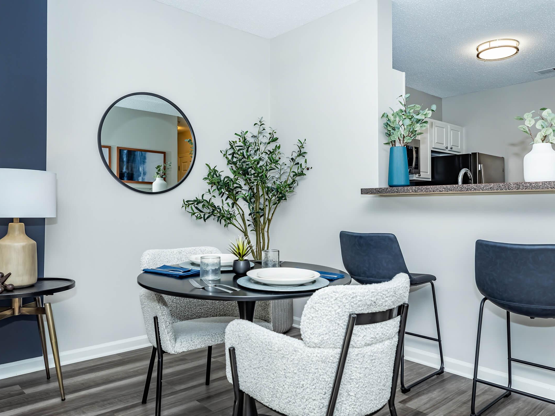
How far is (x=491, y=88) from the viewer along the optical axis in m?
5.64

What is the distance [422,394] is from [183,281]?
60.9 inches

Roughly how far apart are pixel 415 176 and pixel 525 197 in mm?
2303

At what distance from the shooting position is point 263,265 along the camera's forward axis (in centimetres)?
207

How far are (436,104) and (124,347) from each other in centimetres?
524

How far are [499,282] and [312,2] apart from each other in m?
2.51

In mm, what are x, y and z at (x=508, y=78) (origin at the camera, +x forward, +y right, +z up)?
(5215, 2879, 1614)

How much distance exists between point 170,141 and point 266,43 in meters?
1.46

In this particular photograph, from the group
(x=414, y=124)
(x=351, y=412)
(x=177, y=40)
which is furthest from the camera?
(x=177, y=40)

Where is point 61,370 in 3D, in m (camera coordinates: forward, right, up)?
(2.72, -1.36, -1.03)

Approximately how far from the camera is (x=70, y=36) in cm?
292

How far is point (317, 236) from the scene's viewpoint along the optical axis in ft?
11.9

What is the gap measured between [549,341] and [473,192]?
0.91 meters

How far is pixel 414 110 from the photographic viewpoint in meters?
2.91

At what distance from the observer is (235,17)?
11.8 feet

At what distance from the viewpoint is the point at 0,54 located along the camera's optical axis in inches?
104

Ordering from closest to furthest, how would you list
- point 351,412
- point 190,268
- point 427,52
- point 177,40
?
point 351,412 < point 190,268 < point 177,40 < point 427,52

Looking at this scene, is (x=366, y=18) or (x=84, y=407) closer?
(x=84, y=407)

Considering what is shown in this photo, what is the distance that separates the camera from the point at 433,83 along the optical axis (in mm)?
5456

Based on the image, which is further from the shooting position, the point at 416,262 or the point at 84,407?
the point at 416,262

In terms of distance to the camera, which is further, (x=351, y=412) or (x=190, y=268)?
(x=190, y=268)

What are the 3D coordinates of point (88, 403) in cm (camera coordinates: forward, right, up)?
(228, -100, -104)

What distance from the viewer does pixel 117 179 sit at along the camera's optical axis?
3133 mm
